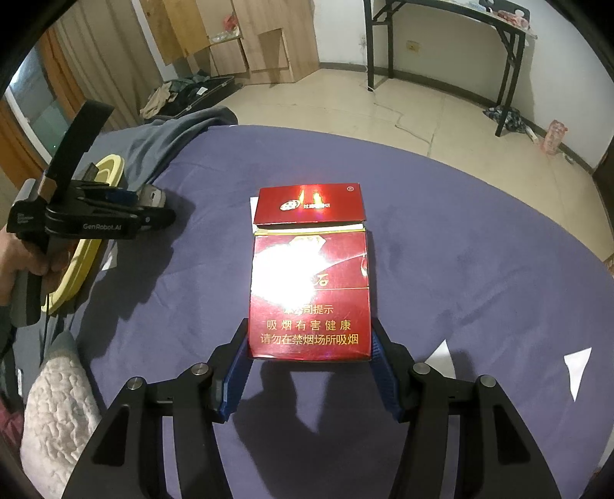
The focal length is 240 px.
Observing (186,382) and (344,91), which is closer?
(186,382)

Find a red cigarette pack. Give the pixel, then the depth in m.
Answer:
(308,277), 0.112 m

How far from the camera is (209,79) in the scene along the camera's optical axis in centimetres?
133.2

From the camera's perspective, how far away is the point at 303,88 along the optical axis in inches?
50.72

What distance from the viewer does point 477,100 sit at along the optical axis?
3.316 feet

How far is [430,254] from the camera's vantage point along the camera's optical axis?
0.556ft

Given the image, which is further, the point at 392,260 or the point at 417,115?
the point at 417,115

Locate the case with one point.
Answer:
(151, 196)

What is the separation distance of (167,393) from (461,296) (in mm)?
187

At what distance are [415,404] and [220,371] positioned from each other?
70mm

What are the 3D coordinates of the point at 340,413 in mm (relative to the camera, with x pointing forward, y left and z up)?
(133, -21, -102)

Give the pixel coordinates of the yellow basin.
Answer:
(83, 265)

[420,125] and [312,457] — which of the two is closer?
[312,457]

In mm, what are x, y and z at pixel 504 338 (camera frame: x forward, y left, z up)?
(121, -142, -57)

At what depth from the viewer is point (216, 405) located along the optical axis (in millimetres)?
64

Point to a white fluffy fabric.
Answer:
[56,395]

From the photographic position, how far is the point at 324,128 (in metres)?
1.031

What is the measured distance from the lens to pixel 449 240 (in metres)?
0.169

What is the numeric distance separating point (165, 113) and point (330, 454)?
1941 mm

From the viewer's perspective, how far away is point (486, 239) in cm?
15.9

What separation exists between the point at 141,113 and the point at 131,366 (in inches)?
78.80
